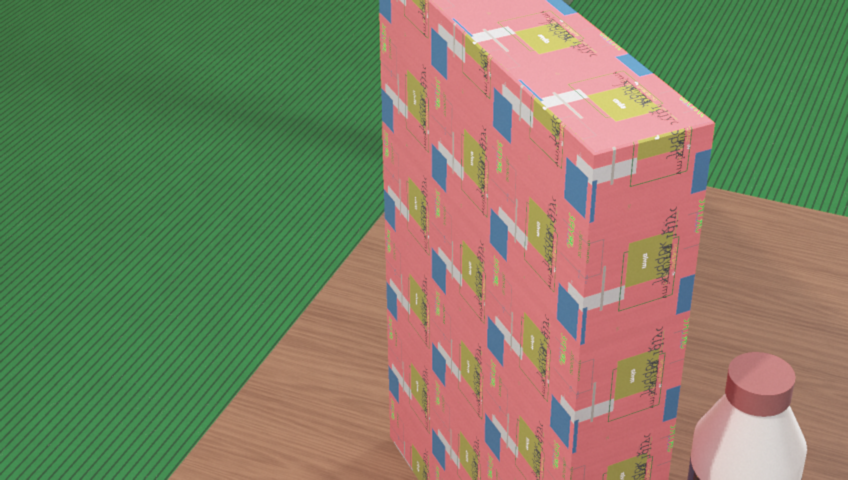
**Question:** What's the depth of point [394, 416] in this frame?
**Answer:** Maybe 803 millimeters.

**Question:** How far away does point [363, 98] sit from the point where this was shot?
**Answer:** Depth: 2841 millimeters.

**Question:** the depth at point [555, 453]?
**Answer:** 608 millimeters from the camera.

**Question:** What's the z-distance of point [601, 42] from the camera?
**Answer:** Roughly 576 millimeters from the viewpoint.

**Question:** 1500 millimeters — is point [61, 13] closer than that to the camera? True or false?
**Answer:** False.

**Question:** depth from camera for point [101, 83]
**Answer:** That's 2895 millimeters.

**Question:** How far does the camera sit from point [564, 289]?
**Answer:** Its depth is about 559 millimeters.

